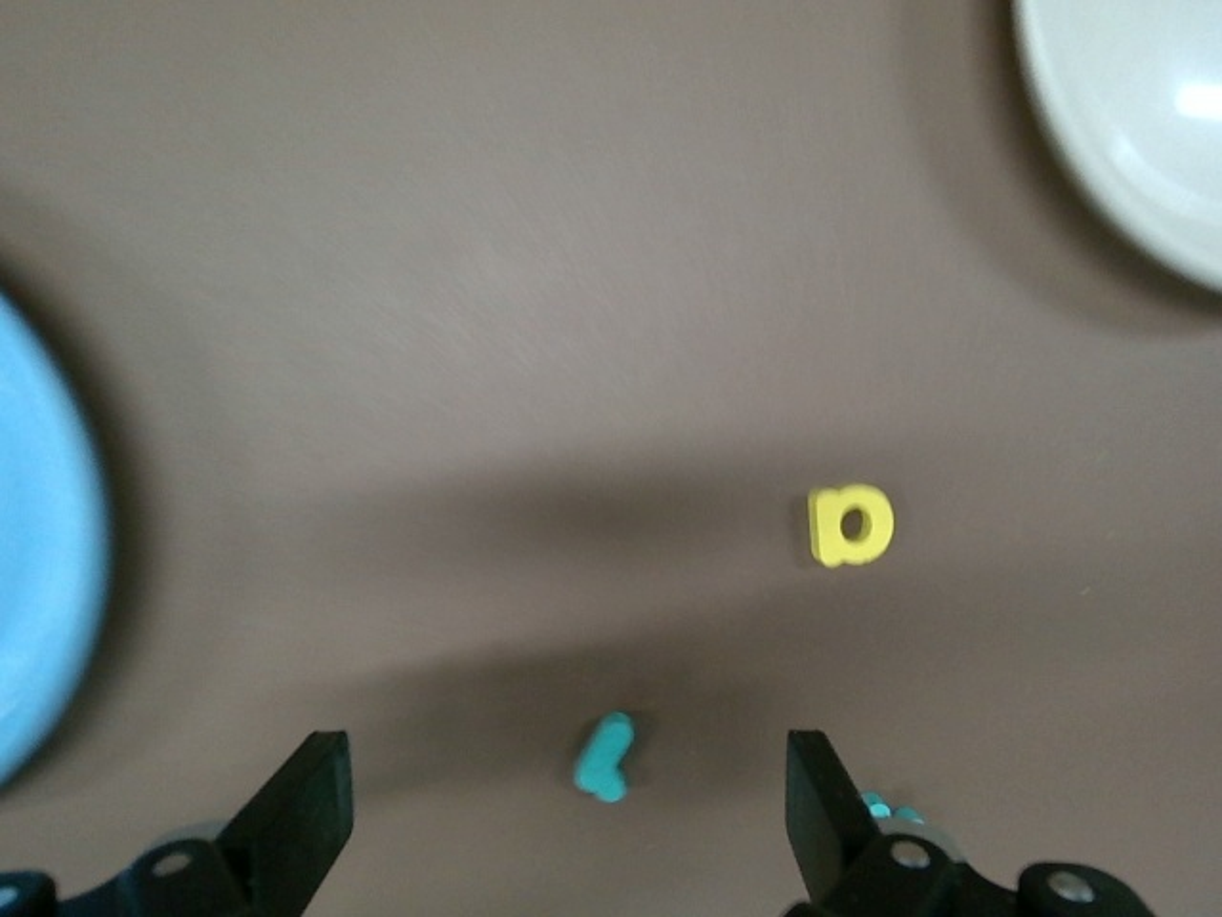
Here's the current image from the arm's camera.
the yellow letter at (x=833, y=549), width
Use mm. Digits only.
27
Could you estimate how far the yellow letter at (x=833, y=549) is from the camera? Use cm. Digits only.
23.7
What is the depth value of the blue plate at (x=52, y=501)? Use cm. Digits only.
20.7
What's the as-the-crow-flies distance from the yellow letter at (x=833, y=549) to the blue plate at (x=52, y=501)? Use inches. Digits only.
9.1
